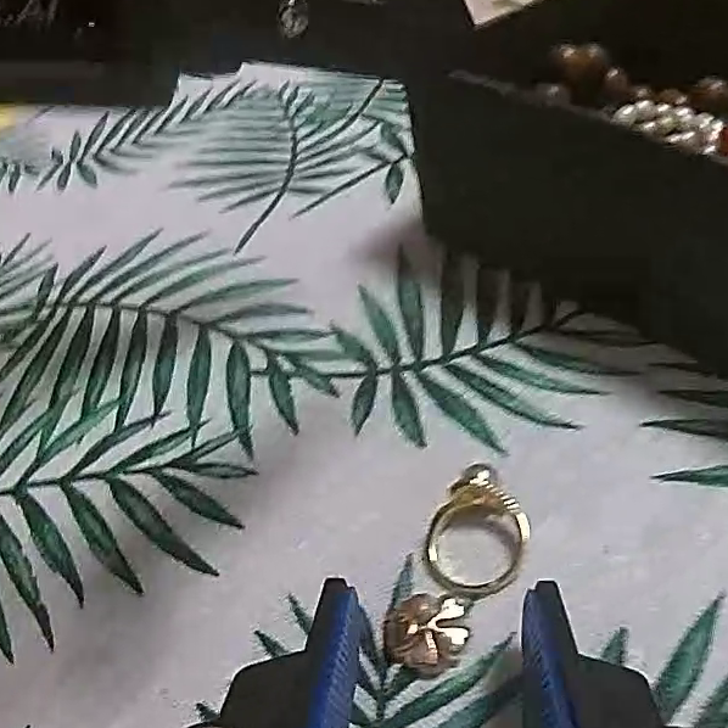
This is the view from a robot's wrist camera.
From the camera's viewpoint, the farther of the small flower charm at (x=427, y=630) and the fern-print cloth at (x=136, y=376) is the fern-print cloth.
